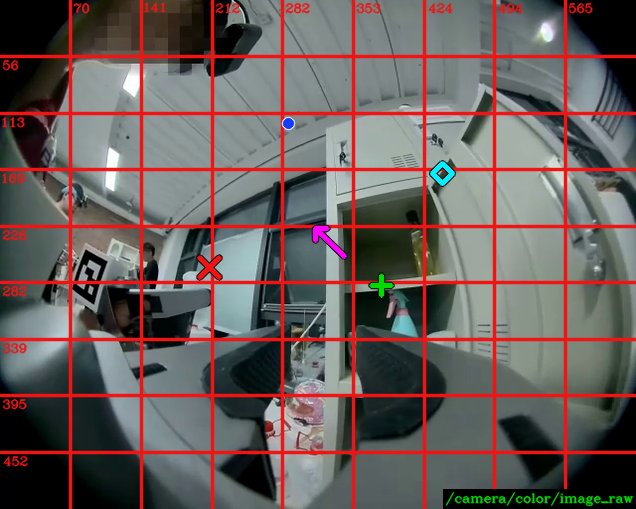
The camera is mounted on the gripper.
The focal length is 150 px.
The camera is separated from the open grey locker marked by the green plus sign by 0.332 m.
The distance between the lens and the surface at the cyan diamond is 0.251 m.
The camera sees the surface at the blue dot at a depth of 1.380 m.
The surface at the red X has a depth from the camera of 2.004 m.
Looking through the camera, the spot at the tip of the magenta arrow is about 1.470 m away.
